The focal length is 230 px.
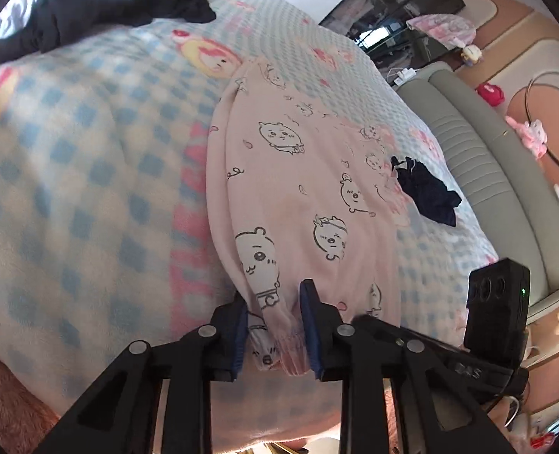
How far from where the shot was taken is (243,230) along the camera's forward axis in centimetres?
12.3

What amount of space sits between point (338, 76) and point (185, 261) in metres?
0.756

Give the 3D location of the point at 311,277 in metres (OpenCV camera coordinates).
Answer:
(0.019, 0.030, 0.138)

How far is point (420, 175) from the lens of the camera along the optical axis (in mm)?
467

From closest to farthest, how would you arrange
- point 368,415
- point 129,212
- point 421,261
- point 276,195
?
1. point 368,415
2. point 129,212
3. point 276,195
4. point 421,261

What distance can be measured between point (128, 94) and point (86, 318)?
0.152 m

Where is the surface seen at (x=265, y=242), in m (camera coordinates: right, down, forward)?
(-0.008, 0.008, 0.122)

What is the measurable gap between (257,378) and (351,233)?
5.12 inches

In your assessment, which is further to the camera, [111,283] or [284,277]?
[284,277]

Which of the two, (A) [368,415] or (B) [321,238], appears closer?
(A) [368,415]

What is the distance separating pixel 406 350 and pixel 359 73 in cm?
107.8

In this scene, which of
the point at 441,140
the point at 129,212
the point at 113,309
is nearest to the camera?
the point at 113,309

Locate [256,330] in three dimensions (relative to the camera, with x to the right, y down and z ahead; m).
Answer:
(-0.011, 0.050, 0.105)

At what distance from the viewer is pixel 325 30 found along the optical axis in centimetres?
84.7

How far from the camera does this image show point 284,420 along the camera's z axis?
0.404ft

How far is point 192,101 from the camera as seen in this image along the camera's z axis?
6.48 inches

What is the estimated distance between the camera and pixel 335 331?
7.9cm

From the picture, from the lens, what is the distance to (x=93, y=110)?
95 mm

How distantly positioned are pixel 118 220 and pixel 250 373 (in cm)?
10.9

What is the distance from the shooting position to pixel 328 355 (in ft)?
0.230

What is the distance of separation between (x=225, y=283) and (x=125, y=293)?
5.4 centimetres

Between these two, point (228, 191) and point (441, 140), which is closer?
point (228, 191)

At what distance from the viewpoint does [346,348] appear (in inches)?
2.81
